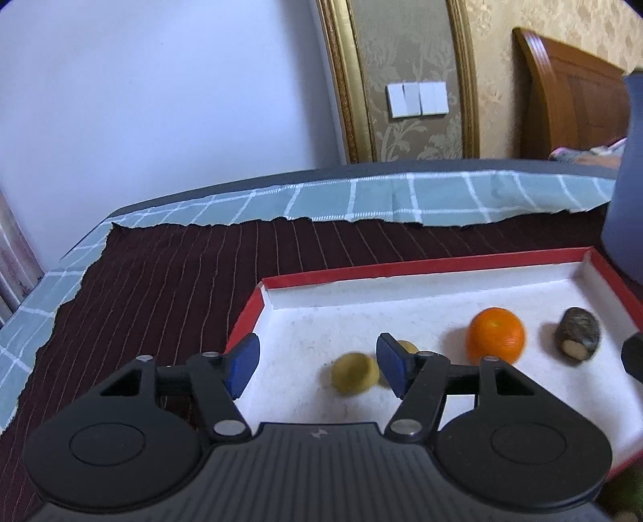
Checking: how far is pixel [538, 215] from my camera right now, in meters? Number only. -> 0.297
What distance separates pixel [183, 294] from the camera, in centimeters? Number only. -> 31.2
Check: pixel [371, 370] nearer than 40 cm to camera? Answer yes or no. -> Yes
